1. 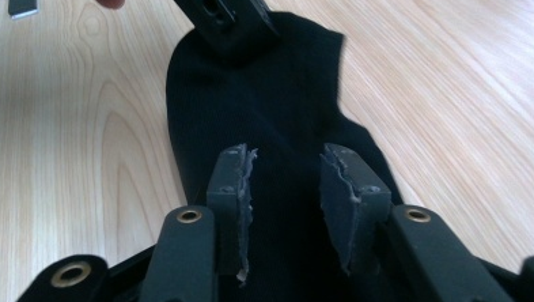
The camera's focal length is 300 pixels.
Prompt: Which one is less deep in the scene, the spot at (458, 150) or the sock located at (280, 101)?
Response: The sock located at (280, 101)

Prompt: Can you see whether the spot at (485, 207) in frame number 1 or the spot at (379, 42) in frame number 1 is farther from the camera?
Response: The spot at (379, 42) in frame number 1

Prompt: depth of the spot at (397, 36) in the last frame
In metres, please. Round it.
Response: 0.20 m

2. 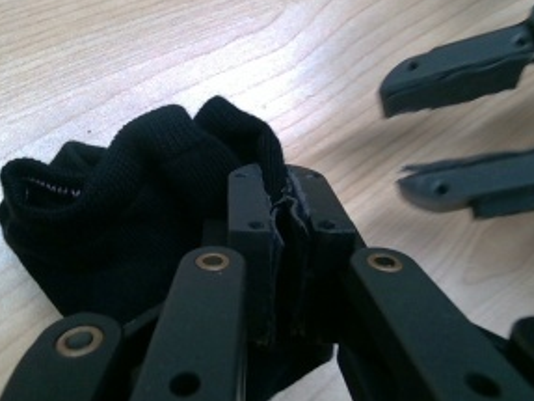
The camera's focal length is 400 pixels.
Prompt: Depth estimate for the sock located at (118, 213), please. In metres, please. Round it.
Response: 0.09 m

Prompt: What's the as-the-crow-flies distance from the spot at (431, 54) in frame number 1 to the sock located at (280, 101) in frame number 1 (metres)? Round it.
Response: 0.12 m

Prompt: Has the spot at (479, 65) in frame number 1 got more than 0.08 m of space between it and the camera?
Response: Yes

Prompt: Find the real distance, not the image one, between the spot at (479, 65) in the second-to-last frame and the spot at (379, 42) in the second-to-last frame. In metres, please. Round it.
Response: 0.06 m

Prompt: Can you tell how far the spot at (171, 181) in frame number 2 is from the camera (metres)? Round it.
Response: 0.09 m

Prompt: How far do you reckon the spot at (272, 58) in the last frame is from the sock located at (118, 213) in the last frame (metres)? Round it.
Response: 0.09 m

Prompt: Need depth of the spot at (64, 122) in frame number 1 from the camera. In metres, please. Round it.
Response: 0.17 m

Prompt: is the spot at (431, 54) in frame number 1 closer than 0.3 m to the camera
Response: Yes

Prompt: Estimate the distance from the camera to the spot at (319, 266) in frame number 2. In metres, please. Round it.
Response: 0.08 m

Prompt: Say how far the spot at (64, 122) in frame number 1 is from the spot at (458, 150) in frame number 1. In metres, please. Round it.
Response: 0.22 m

